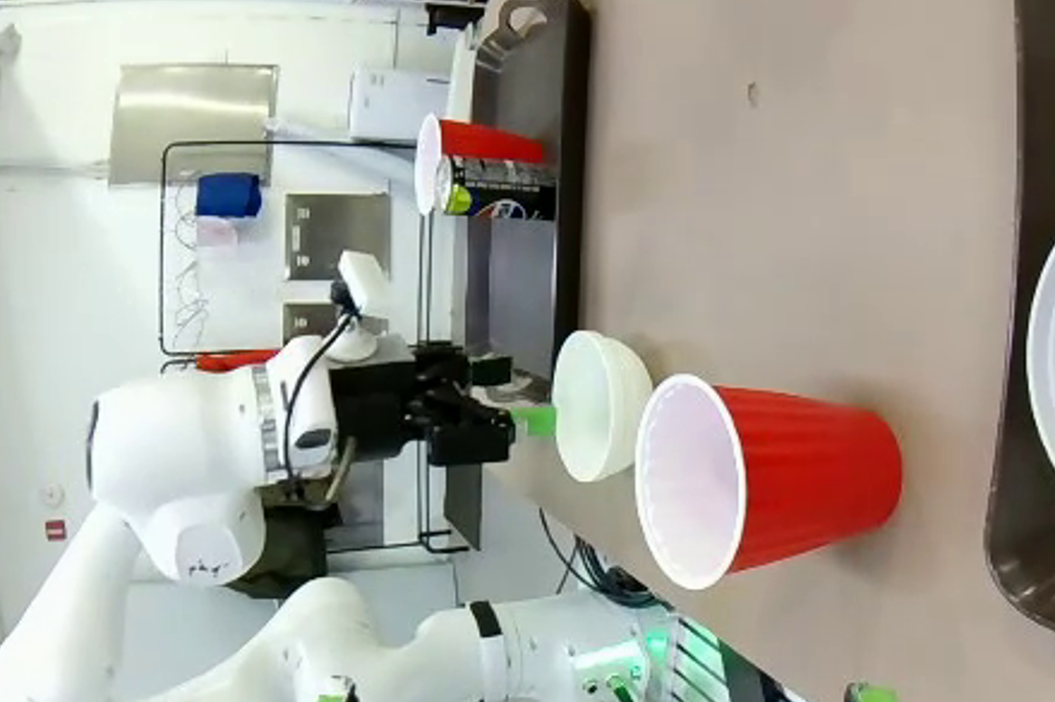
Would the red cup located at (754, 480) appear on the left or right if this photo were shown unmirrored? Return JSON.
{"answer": "right"}
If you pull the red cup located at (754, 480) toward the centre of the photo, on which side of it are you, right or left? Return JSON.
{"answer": "left"}
